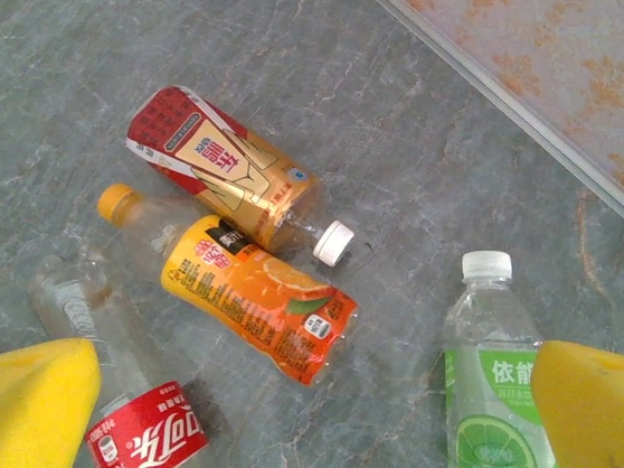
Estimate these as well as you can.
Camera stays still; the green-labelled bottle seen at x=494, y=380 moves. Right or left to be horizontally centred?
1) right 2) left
2)
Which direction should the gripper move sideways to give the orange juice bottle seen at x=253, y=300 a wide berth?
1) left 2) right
2)
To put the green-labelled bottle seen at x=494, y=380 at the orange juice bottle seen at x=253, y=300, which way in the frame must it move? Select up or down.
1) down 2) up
2)
